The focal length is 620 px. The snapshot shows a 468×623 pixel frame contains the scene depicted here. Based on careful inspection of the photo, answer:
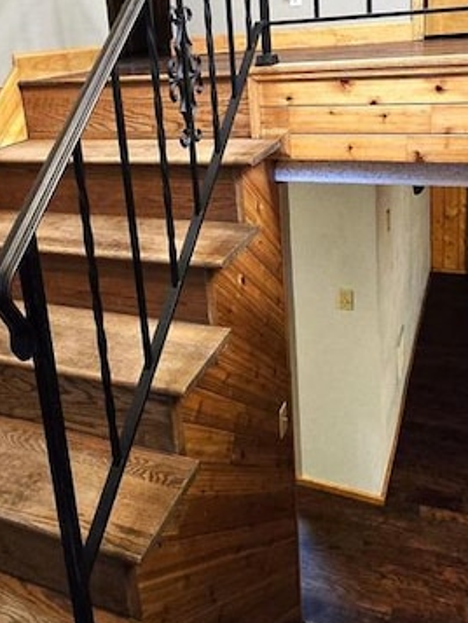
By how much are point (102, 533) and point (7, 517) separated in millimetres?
271

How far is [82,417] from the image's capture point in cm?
150

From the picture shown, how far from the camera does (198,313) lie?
162 cm

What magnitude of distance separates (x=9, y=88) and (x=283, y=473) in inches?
64.9

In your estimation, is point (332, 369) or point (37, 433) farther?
point (332, 369)

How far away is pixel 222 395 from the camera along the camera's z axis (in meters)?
1.67

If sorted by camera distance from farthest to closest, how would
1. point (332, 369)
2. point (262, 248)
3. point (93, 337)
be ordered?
point (332, 369) → point (262, 248) → point (93, 337)

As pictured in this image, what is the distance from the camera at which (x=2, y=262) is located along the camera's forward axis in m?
0.85

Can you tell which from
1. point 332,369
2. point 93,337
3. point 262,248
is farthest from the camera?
point 332,369

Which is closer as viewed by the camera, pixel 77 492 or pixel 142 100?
pixel 77 492

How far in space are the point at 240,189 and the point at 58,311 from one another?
607 mm

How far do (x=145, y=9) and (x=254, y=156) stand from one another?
0.59 m

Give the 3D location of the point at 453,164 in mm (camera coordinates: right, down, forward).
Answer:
(634, -439, 1769)

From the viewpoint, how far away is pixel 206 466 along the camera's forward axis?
160cm

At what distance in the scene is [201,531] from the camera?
1.62 meters

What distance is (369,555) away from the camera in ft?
12.5

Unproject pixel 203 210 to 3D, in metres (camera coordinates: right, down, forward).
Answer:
(-0.08, -0.26, 1.51)

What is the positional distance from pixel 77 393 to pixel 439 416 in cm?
406

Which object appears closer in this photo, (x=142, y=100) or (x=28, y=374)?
(x=28, y=374)

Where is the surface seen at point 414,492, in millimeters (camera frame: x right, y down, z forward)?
(1120, 1063, 4286)

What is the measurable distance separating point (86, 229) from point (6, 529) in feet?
2.24

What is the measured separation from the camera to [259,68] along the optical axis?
1.78m

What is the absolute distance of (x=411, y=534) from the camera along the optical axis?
3.97 meters
